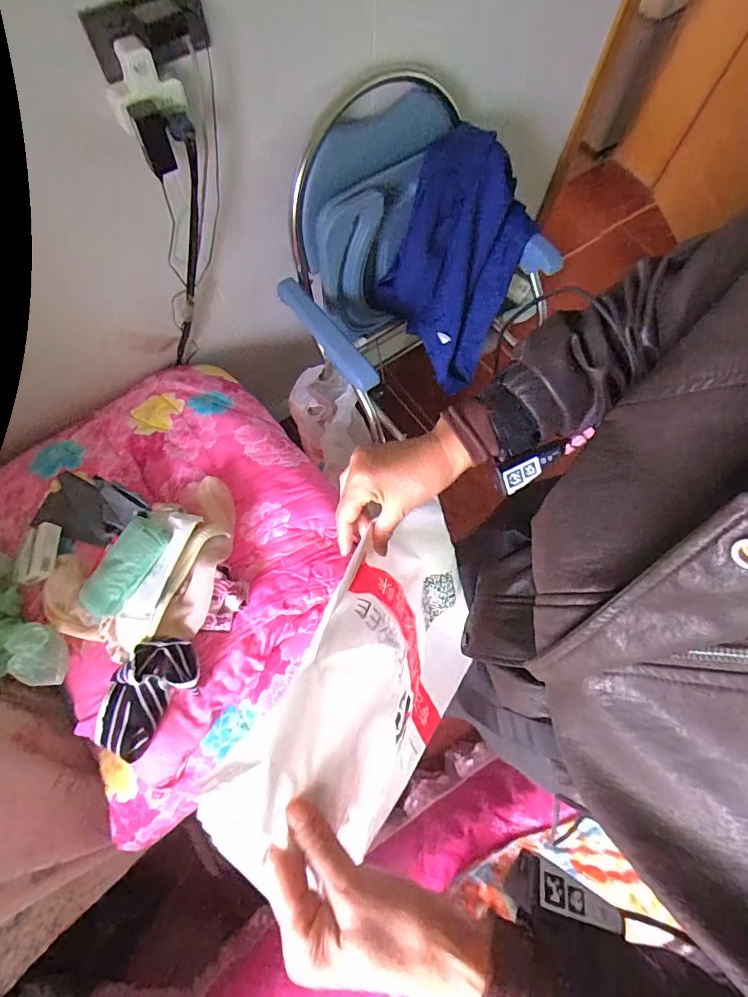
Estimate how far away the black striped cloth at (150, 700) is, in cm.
70.7
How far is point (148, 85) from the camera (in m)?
0.597
